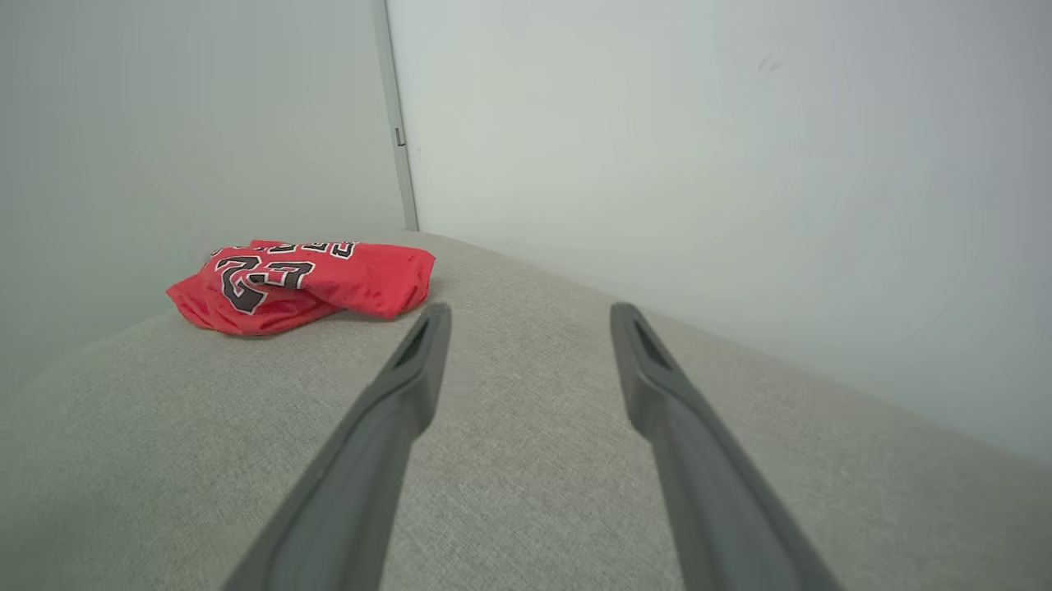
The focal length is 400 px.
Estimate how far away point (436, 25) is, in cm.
69.4
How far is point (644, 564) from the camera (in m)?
0.212
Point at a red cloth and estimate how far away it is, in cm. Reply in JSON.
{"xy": [268, 286], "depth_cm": 36.9}
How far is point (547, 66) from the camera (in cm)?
59.0
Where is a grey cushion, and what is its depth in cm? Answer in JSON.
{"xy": [169, 428], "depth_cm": 29.4}
